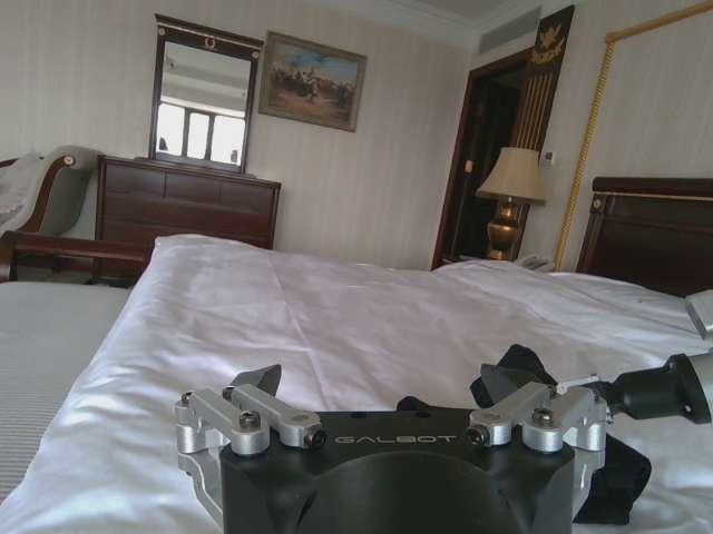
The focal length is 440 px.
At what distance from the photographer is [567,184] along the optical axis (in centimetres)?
266.7

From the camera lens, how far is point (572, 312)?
130.8cm

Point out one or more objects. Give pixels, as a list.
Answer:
- shirt (624,477)

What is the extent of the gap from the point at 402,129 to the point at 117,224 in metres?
2.389

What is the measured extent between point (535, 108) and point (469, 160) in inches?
38.11

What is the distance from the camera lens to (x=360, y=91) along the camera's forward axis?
3652mm

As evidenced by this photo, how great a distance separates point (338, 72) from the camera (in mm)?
3561

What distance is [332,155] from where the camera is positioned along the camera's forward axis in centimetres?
370.7

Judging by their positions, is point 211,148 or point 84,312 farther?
point 211,148

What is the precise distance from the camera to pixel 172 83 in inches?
125.61

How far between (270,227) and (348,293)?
2120 mm

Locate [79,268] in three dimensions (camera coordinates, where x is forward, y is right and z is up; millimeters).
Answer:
(3226, -2067, 33)

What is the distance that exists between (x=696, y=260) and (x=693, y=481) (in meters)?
1.694

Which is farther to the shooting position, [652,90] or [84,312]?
[652,90]

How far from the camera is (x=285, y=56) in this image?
3414 mm

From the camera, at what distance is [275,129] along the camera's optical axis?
11.565 ft

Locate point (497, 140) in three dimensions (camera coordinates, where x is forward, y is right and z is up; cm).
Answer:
(385.4, 122.0, 116.7)
